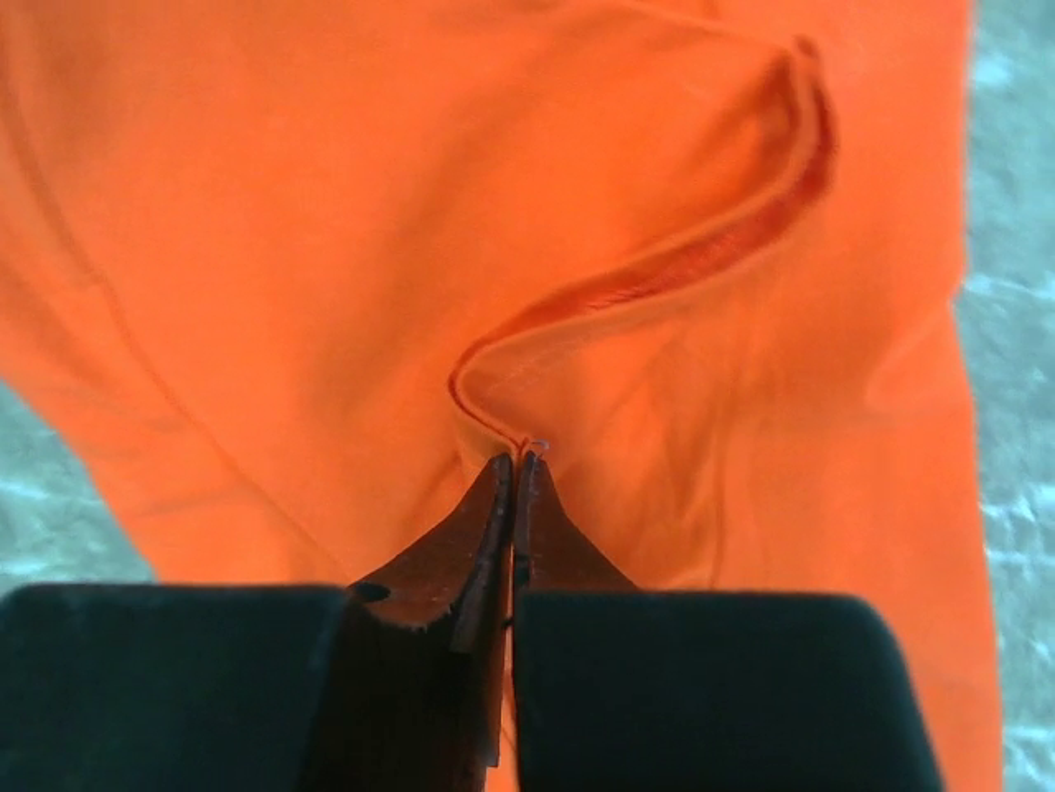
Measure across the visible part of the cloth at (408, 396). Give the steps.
Actual span ≈ 23.6 cm
Endpoints: (23, 396), (970, 396)
Span in the image = 970 − 23 = 947 px
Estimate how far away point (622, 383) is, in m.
0.17
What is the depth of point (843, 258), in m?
0.15
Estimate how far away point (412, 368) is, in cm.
15.6
